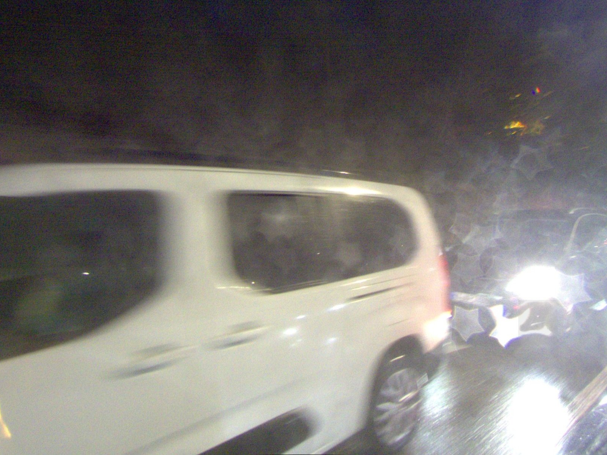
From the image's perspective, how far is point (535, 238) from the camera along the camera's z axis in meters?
7.53

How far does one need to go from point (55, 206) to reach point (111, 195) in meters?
0.37

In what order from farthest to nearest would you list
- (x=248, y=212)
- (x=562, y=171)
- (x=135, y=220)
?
1. (x=562, y=171)
2. (x=248, y=212)
3. (x=135, y=220)

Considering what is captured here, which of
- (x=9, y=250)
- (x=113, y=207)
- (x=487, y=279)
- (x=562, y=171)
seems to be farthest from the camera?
(x=562, y=171)

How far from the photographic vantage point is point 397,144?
50.3 ft

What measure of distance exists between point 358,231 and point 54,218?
1.58 meters

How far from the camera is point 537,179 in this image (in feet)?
78.4

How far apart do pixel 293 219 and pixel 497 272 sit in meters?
3.93

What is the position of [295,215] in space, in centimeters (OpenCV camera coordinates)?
(-4, -6, 201)

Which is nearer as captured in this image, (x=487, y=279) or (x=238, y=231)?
(x=238, y=231)

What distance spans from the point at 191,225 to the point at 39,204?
21.1 inches

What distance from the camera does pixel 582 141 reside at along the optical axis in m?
27.8

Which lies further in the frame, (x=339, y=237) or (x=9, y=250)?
(x=339, y=237)

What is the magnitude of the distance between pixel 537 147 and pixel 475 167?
7.77m

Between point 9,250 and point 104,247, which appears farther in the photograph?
point 104,247

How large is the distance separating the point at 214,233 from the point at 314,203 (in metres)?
0.63

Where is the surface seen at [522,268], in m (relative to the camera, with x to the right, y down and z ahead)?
(2.81, 0.50, 4.84)

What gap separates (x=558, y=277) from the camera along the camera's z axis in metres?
4.73

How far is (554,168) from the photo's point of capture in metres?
31.0

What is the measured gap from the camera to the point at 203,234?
1.67 meters

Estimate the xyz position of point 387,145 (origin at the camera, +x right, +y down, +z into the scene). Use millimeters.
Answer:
(3541, -3312, 15776)

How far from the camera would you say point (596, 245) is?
205 inches

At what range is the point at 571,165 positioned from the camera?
27359mm
